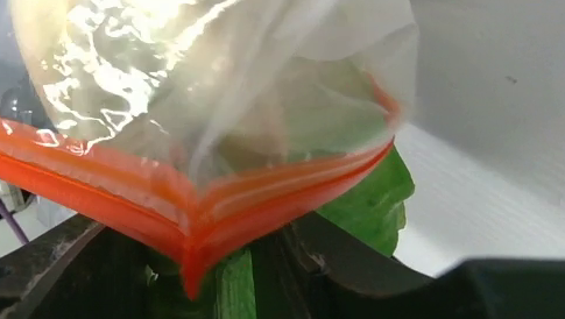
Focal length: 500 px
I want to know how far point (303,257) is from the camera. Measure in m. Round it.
0.08 meters
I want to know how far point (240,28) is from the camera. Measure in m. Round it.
0.10 meters
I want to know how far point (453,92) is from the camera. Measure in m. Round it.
0.25 meters
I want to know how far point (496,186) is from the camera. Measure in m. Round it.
0.26 meters
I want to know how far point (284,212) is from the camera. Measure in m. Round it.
0.10 meters
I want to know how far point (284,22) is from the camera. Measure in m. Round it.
0.11 meters
